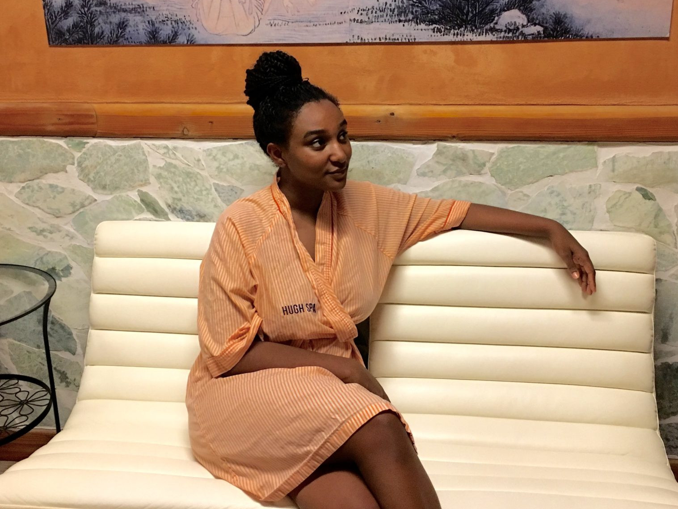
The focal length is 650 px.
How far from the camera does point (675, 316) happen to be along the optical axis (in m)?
2.01

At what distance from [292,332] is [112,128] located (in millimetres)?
918

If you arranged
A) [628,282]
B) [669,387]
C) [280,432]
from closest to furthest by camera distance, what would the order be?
[280,432] → [628,282] → [669,387]

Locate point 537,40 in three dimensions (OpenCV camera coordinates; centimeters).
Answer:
(56, -61, 181)

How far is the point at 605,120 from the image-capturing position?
1.83 metres

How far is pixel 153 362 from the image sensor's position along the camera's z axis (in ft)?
6.32

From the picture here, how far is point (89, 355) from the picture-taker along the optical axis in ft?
6.44

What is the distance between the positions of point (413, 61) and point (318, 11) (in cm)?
31

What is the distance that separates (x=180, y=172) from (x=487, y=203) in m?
0.97

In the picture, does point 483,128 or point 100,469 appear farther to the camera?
point 483,128

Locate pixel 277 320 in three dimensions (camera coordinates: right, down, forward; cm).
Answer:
(-15, 16, 163)

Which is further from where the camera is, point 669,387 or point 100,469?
point 669,387

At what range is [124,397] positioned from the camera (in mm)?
1917

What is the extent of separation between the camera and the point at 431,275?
5.96ft

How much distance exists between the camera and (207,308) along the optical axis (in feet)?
5.33

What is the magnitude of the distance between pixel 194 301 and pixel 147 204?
0.41 meters

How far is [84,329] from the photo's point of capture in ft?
7.42

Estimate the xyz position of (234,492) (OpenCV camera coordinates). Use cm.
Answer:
(-24, 53, 150)

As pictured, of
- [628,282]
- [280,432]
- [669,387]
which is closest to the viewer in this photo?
[280,432]

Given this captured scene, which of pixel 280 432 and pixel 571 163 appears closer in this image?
pixel 280 432

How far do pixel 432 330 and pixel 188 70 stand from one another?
1.07 m

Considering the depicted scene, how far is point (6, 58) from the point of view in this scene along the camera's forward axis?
203cm

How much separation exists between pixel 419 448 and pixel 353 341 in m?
0.38
